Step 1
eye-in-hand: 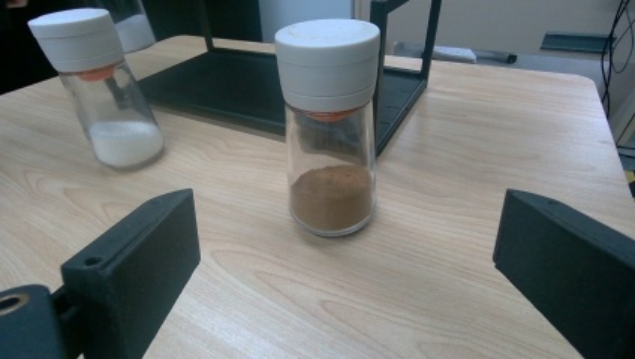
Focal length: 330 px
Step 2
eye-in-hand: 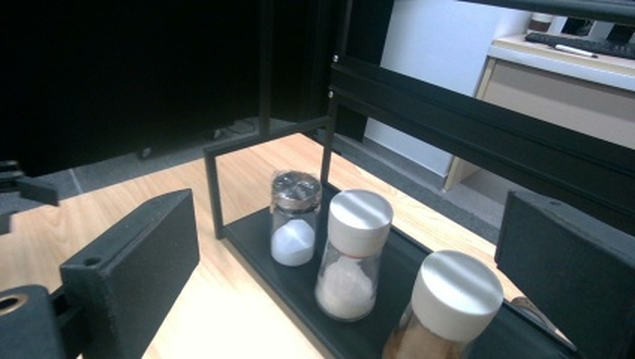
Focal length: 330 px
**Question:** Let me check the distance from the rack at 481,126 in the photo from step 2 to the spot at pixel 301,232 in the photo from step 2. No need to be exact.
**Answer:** 218 mm

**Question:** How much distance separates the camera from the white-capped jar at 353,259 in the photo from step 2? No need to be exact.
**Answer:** 295 mm

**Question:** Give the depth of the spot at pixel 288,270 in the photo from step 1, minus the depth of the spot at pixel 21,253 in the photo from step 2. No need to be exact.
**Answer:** -174 mm

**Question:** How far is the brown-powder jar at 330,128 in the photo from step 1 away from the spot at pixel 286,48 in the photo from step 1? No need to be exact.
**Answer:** 43 mm

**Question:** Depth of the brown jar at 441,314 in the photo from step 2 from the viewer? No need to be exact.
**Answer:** 218 mm

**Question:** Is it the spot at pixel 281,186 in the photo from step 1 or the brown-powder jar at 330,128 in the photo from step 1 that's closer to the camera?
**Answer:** The brown-powder jar at 330,128 in the photo from step 1

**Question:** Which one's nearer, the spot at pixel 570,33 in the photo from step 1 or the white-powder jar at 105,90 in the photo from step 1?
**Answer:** The white-powder jar at 105,90 in the photo from step 1

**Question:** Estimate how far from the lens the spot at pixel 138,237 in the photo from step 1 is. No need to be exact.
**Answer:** 67 mm

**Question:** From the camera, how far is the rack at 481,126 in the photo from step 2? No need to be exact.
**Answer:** 317 mm

